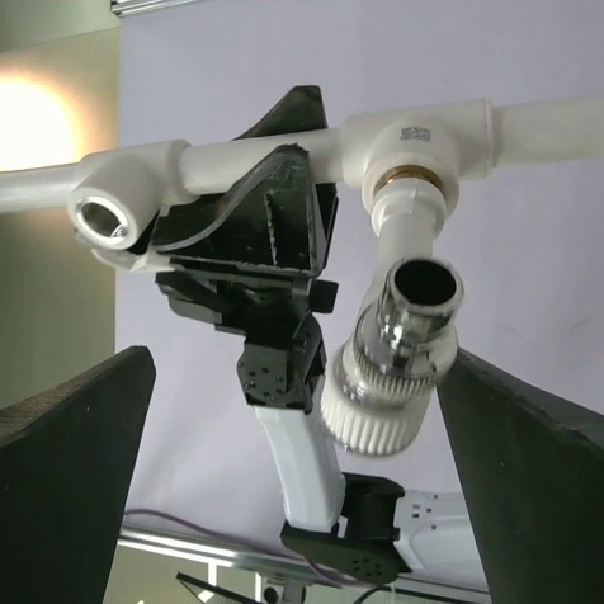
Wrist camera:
**Question:** How far does the QR label seen at (411,133) sit to either side of the jaws?
**Answer:** It's 4.8 centimetres right.

